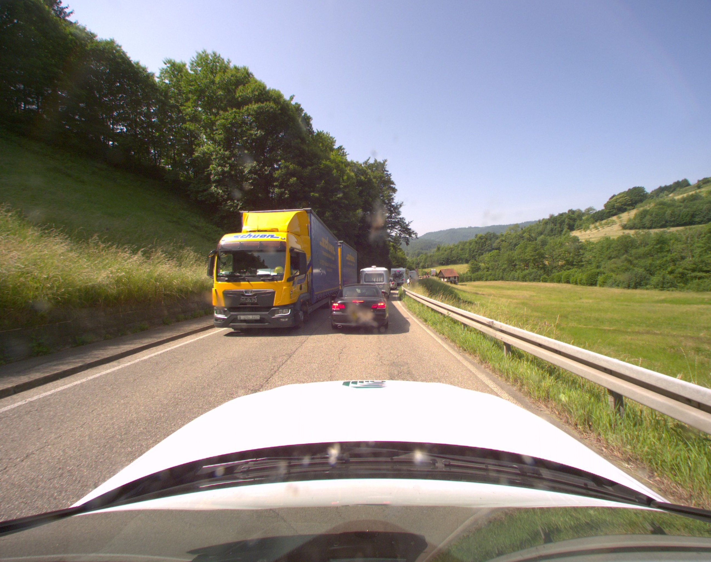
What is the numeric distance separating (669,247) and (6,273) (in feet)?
384

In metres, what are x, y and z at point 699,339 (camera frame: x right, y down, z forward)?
(31.63, 5.49, 24.84)

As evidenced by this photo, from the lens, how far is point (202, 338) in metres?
7.34

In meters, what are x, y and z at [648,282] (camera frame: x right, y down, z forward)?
(77.69, 0.92, 71.72)

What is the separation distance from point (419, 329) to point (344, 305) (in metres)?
2.35

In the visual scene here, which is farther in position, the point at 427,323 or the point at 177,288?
the point at 177,288

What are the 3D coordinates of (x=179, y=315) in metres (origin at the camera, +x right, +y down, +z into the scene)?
(-6.52, 1.28, 9.59)

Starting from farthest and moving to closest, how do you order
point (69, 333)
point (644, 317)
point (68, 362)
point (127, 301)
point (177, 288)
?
1. point (644, 317)
2. point (177, 288)
3. point (127, 301)
4. point (69, 333)
5. point (68, 362)

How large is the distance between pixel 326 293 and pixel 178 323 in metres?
5.61

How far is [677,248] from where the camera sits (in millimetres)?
74164

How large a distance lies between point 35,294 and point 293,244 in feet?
18.1

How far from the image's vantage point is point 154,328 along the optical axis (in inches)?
326

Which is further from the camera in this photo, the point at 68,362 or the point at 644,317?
the point at 644,317

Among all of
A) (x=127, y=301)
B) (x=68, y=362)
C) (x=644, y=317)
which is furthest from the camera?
(x=644, y=317)

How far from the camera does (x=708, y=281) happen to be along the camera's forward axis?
6282 centimetres

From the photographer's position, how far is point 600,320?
1400 inches

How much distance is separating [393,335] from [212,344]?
15.1 ft

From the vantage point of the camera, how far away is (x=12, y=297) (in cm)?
524

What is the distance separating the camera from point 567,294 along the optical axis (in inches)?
2702

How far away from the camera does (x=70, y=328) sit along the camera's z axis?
243 inches

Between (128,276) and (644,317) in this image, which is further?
(644,317)

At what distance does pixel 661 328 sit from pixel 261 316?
4276cm

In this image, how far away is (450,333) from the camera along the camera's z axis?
255 inches
